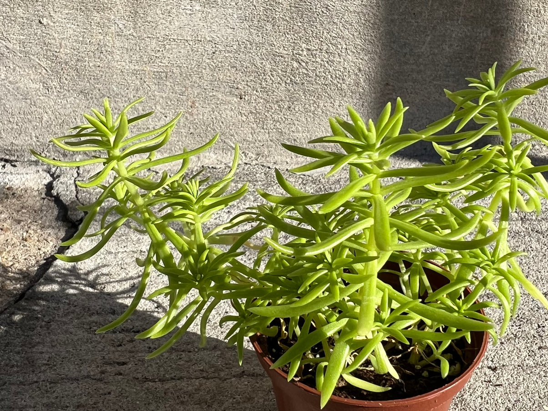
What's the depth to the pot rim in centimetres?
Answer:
Approximately 29.3 cm
